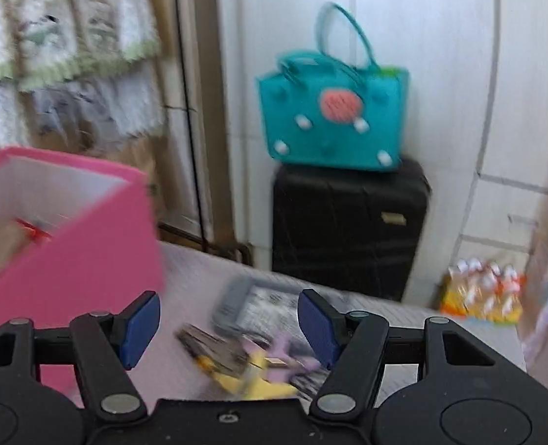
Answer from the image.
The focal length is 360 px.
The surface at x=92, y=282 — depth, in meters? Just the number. 0.21
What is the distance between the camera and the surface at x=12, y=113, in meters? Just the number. 0.78
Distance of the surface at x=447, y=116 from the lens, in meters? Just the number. 0.81
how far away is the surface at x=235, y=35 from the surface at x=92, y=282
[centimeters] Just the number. 87
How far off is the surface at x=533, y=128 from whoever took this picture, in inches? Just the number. 29
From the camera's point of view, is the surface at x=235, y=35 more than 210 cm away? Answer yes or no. No
